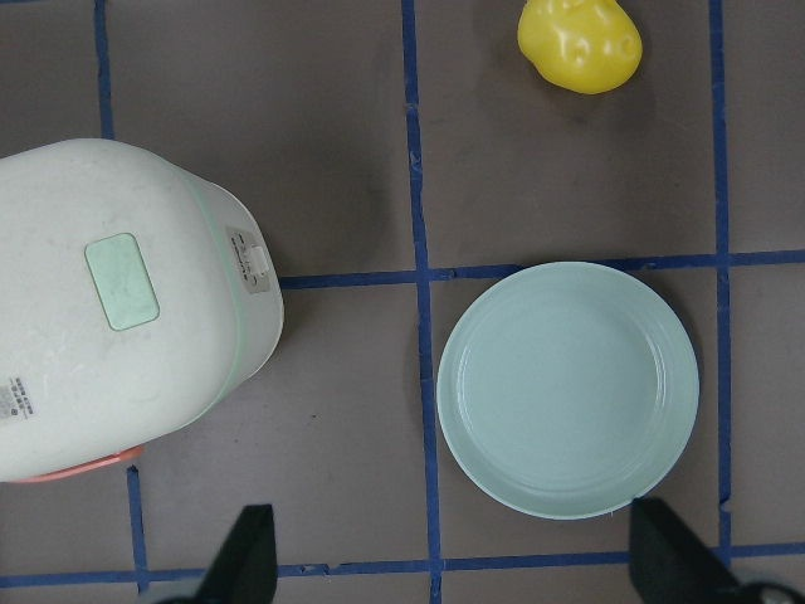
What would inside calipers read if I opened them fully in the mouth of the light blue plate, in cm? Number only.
18.9
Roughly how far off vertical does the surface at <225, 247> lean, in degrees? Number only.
0
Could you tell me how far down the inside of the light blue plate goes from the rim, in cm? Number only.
1.3
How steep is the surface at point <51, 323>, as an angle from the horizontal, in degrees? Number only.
2
